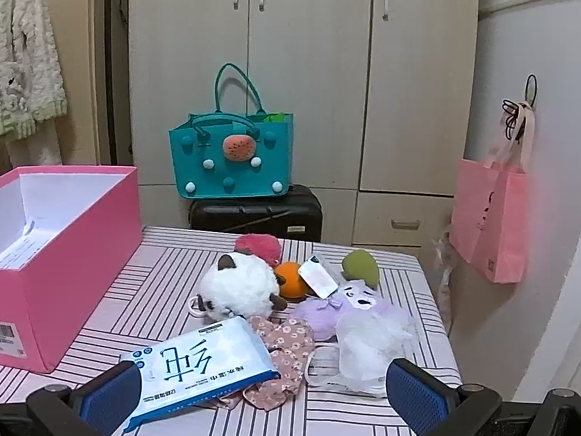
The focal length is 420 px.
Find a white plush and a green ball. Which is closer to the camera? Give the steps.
White plush: at (245, 288), depth ~ 37.1 cm
Green ball: at (360, 265), depth ~ 47.4 cm
Depths: 37.1 < 47.4
Closer: white plush
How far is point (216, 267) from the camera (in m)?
0.386
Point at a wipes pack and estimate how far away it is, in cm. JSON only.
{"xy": [211, 362], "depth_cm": 31.4}
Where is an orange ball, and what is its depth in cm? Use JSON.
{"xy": [295, 288], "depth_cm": 42.9}
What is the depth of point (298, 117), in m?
1.137
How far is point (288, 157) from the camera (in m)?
1.013
